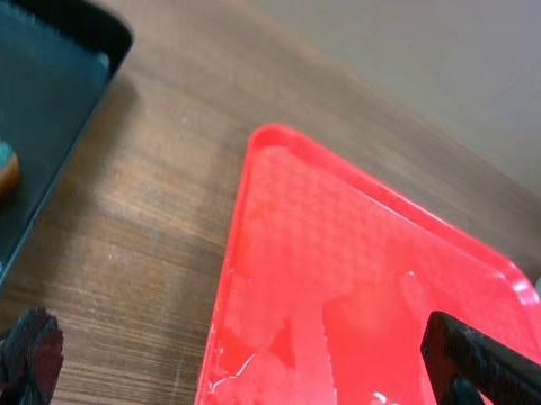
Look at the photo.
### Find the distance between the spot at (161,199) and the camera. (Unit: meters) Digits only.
0.243

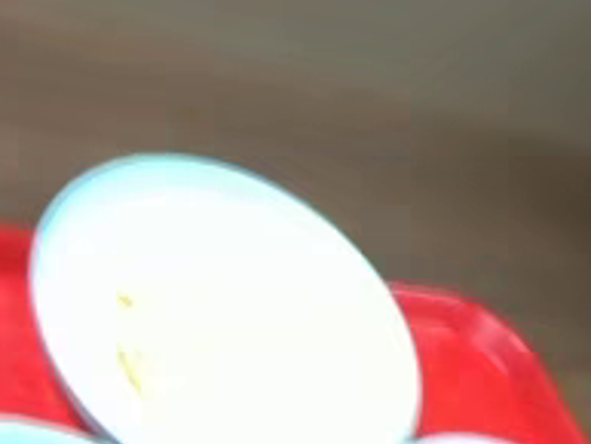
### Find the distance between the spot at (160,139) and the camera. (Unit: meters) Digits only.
0.590

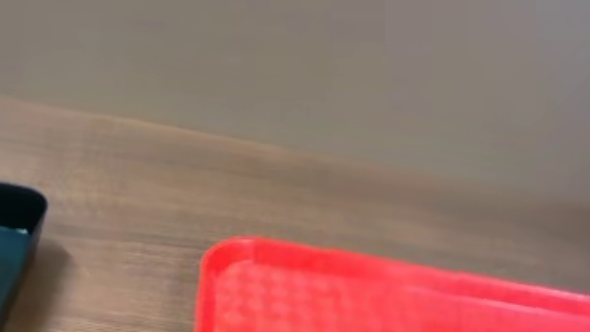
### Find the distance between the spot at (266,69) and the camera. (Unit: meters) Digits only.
0.594

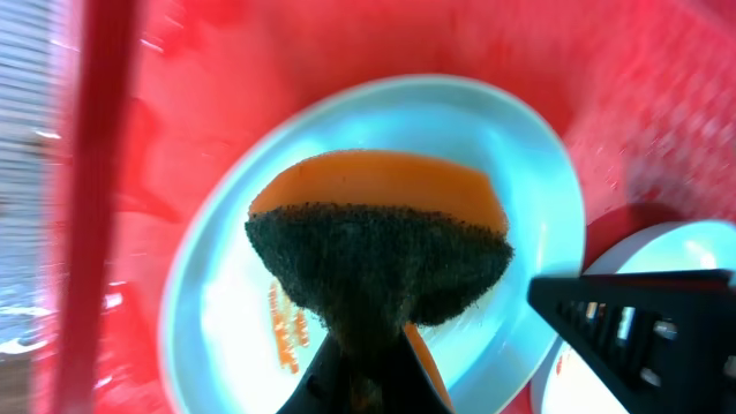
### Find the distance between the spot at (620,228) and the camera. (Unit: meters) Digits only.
0.221

